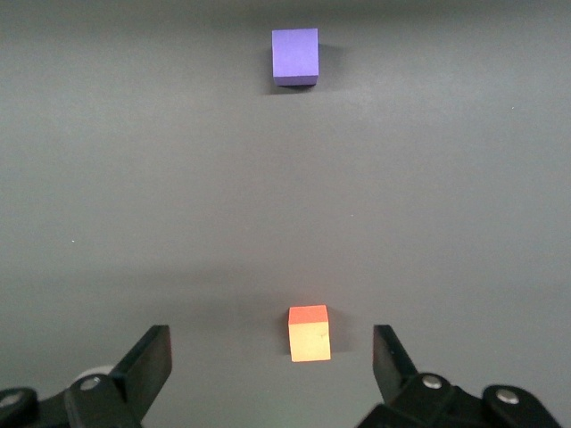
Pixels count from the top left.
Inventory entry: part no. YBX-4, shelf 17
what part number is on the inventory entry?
The part number is YBX-4.
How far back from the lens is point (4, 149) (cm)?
55.4
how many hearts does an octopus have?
An octopus has three hearts.
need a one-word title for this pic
Blocks
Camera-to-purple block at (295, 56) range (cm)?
45.9
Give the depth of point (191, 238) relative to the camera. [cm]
56.8
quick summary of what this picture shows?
A purple block and an orange block sit on a plain grey surface, with two black gripper fingers at the bottom edge.
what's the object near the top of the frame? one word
Block
